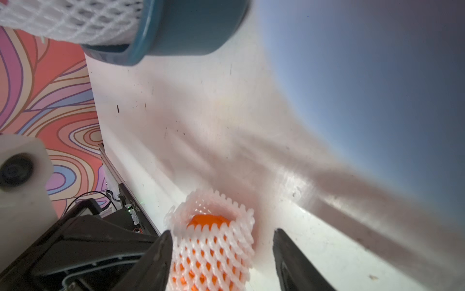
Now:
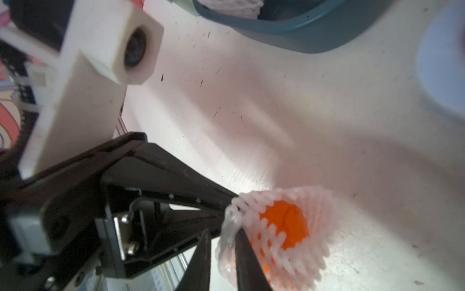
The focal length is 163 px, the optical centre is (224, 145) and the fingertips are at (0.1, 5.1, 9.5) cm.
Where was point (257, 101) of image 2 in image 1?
[190, 114]
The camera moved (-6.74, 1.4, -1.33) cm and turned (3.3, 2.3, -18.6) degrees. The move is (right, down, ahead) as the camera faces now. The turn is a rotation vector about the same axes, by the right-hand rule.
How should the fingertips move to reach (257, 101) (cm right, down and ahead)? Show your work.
In image 1: (190, 114)
Lens distortion: small
Corrected for the turn = (190, 114) rotated by (-3.3, -2.3, 18.6) degrees = (194, 113)
Shift in x = 194 - 257 = -63 px
Pixels from centre = 194 - 224 = -30 px
Depth = (focal length * move right - pixels from centre * move ahead) / shift = (163 * (-6.74) - (-30) * (-1.33)) / (-63) = (-1098.62 - 39.9) / (-63) = -1138.52 / (-63) = 18.1 cm
Right of the camera: about 3.6 cm
Down from the camera: about -4.5 cm
From the fingertips = (right, down, depth) - fingertips = (3.6, -4.5, 18.1) - (0.1, 5.1, 9.5) = (3.5, -9.6, 8.6) cm
Between the fingers? no
